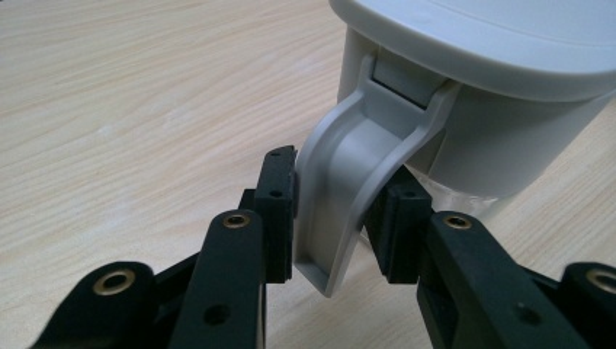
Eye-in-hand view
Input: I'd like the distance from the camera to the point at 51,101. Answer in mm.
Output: 222 mm
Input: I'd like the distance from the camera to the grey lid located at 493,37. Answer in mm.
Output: 52 mm
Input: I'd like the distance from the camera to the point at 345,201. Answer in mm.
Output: 80 mm
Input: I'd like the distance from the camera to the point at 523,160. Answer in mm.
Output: 70 mm
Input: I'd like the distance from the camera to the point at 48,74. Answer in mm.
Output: 240 mm
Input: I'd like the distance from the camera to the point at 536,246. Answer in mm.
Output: 157 mm
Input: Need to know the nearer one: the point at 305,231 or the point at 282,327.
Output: the point at 305,231
